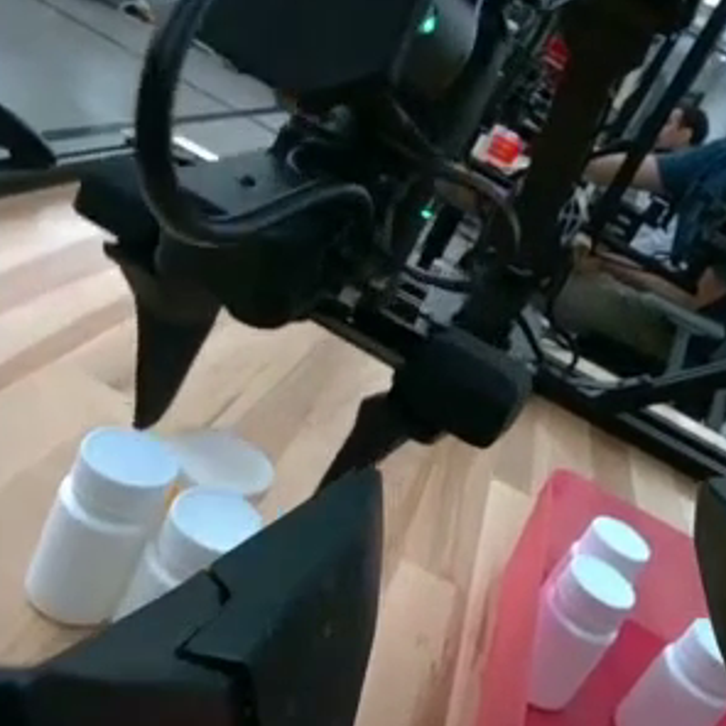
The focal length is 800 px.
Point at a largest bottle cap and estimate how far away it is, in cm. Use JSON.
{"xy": [126, 469], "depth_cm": 28.8}
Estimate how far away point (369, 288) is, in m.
0.287
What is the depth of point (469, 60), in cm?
27.6
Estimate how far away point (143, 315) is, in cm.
31.4
